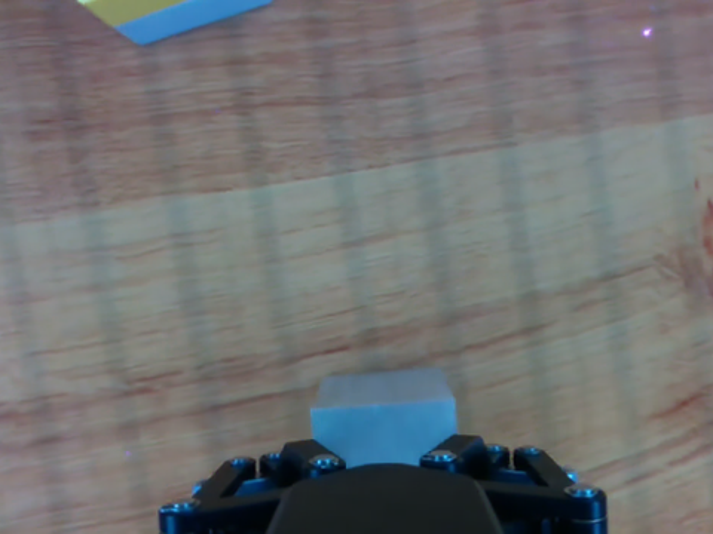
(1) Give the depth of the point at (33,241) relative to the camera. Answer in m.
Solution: 0.328
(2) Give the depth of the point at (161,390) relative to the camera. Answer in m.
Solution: 0.330
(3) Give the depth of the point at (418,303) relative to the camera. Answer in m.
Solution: 0.325
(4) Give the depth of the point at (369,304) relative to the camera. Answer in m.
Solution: 0.326
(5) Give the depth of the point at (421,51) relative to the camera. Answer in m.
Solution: 0.319
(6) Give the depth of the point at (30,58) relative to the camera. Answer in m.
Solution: 0.324
